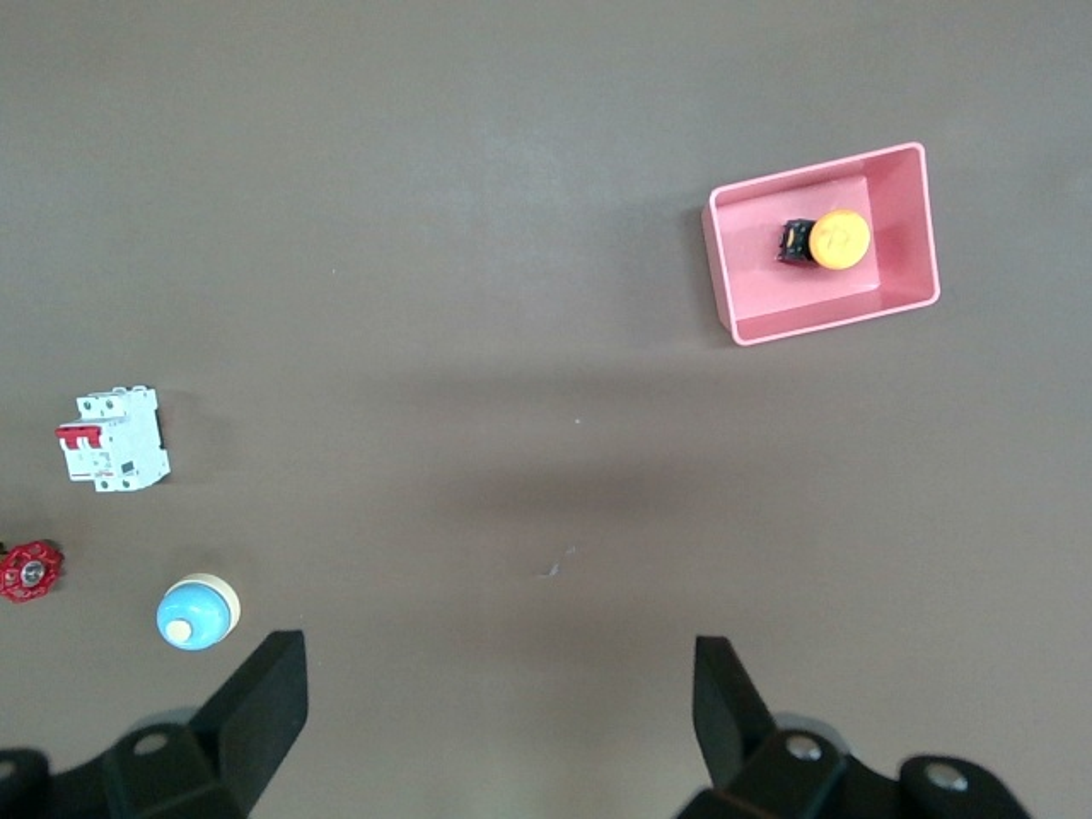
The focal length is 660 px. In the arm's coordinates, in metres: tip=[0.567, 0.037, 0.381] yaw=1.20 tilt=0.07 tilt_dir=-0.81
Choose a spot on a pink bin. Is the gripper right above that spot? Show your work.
Pink bin: at (749, 316)
Going straight down, the gripper lands at: (546, 400)
Offset right in the picture ≈ 0.162 m
Offset up in the picture ≈ 0.068 m
Picture right, in the arm's axes = (cos(yaw), sin(yaw)) = (cos(1.20), sin(1.20)) = (0.362, 0.932)
Picture up, in the arm's axes = (-sin(yaw), cos(yaw)) = (-0.932, 0.362)
Move = offset right × picture right + offset up × picture up = 0.162 × (0.362, 0.932) + 0.068 × (-0.932, 0.362) = (-0.005, 0.176) m
Target = tip + move = (0.567, 0.037) + (-0.005, 0.176) = (0.562, 0.213) m
Distance to move = √((-0.005)² + 0.176²) = 0.176 m
Lined up (within 0.02 m)? 0.176 ≥ 0.02, so no
